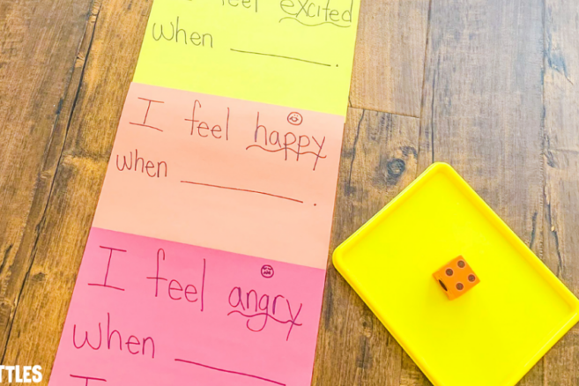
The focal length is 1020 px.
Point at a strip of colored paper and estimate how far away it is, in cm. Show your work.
Location: (224, 174)
Edges: (111, 157), (333, 192)
Size in the image = sqrt((333 - 111)**2 + (192 - 157)**2) = 225 px
True size ~ 27.6 cm
Distance from the camera = focal length * true size / size in the image = 1020 * 27.6 / 225 = 125.1 cm
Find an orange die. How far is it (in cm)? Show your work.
Location: (456, 278)
Edges: (435, 279), (476, 275)
Size in the image = sqrt((476 - 435)**2 + (279 - 275)**2) = 41 px
True size ~ 4.7 cm
Distance from the camera = focal length * true size / size in the image = 1020 * 4.7 / 41 = 116.9 cm
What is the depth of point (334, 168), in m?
1.252
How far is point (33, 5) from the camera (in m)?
1.343
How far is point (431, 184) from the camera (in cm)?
124.5
